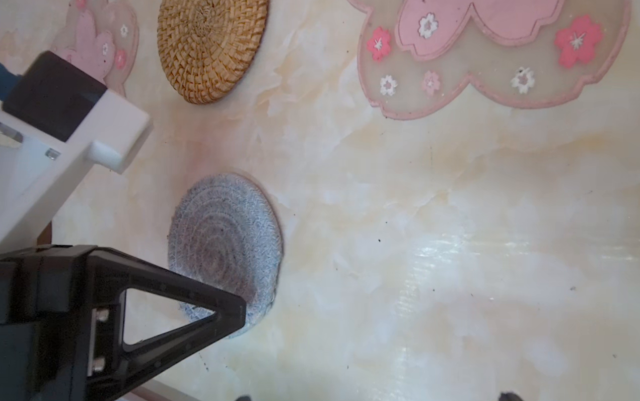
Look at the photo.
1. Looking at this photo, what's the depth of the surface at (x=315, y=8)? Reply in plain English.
Roughly 20.7 centimetres from the viewpoint.
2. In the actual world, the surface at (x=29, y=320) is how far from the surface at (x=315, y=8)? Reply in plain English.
approx 19.1 centimetres
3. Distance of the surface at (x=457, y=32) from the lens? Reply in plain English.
Around 15.6 centimetres.
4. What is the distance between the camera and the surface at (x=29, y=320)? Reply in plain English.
14.4 centimetres or so.
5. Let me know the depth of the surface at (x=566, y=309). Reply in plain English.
I'd say 12.4 centimetres.
